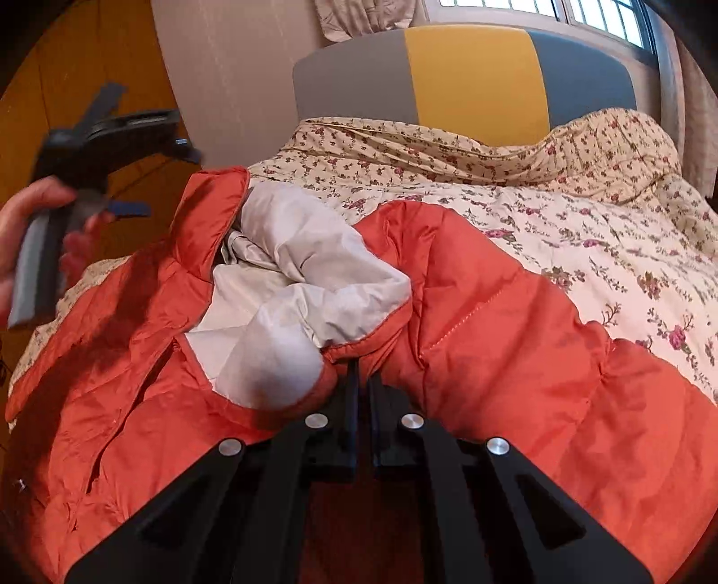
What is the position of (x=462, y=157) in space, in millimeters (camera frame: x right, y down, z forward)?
(256, -354, 579)

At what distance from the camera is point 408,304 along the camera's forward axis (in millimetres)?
127

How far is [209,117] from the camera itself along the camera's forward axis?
3.550 feet

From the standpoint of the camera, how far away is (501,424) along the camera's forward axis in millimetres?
80

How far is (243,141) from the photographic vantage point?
3.804 ft

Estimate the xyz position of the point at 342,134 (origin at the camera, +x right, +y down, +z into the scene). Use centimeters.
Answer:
(-4.6, -47.2, 68.4)

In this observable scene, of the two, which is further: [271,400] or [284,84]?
[284,84]

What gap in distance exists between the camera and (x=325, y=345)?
4.47 inches

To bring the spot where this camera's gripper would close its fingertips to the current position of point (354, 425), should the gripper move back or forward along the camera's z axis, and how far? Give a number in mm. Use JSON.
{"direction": "back", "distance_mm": 53}

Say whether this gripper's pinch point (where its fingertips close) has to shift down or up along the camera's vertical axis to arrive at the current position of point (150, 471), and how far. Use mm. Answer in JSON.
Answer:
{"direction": "down", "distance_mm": 52}

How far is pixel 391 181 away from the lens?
695 mm

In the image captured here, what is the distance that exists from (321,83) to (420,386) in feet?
2.916

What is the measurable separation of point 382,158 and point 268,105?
2.490ft

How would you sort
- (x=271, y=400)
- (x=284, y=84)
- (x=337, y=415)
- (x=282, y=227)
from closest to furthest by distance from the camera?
(x=337, y=415)
(x=271, y=400)
(x=282, y=227)
(x=284, y=84)

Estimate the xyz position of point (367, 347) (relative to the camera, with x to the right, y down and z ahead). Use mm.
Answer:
(4, 20, 117)

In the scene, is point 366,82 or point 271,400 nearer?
point 271,400

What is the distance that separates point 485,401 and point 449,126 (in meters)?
0.740

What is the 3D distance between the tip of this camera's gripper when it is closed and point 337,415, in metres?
0.048

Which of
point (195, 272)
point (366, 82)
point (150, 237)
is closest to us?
point (195, 272)

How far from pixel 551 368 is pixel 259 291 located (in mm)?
171

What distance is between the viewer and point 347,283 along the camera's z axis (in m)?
0.126

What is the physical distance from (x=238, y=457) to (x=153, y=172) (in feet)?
5.236

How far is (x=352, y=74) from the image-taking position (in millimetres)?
603

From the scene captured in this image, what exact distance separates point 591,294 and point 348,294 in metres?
0.170

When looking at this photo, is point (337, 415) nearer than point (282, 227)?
Yes

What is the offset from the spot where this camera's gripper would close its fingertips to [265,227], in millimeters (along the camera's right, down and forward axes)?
(-61, -84, 38)

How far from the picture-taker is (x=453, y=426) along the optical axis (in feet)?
0.297
